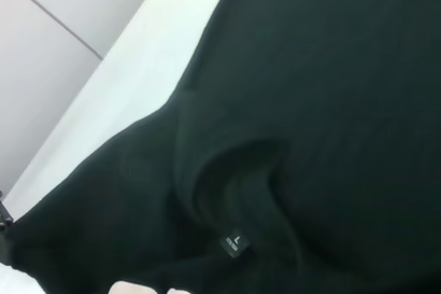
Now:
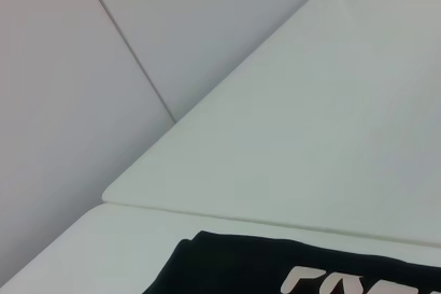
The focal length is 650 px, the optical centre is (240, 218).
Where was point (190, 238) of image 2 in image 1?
out of view
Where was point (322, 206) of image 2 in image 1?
out of view
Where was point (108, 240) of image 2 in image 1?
out of view
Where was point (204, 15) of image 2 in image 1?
out of view
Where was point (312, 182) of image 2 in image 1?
out of view
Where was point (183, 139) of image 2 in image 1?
out of view
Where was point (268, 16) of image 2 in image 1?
out of view
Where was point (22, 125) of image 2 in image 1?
out of view
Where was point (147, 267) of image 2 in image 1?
out of view
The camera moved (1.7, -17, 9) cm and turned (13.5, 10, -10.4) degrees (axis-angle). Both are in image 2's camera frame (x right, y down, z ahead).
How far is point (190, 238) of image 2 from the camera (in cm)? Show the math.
In image 1: out of view, so can't triangulate
Estimated depth ≈ 62.4 cm
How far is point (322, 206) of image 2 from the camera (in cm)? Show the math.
In image 1: out of view, so can't triangulate
Estimated depth ≈ 55.6 cm
